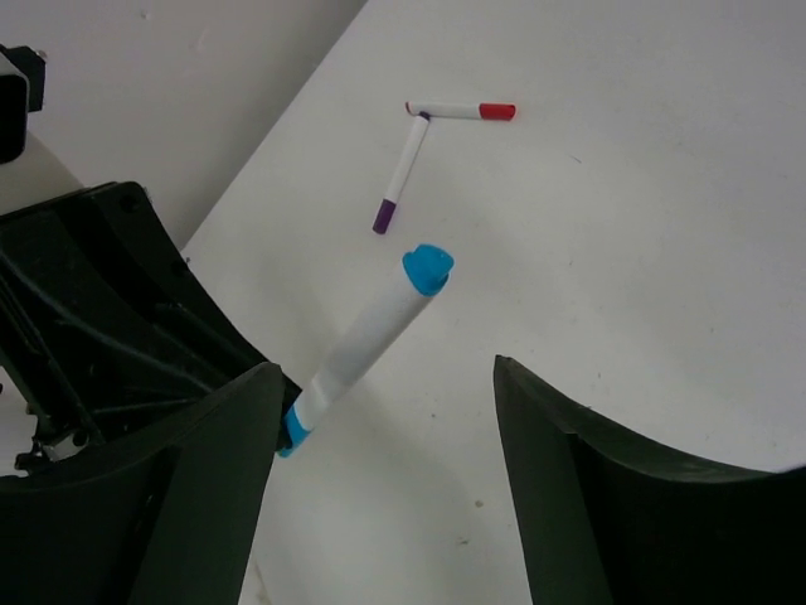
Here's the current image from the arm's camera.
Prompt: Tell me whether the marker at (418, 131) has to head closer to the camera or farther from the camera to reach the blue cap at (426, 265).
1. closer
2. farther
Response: 1

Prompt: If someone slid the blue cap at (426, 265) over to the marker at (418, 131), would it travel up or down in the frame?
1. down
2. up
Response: 2

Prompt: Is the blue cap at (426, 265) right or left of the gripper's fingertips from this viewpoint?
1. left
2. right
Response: 2

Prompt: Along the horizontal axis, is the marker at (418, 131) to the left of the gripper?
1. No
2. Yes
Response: 1

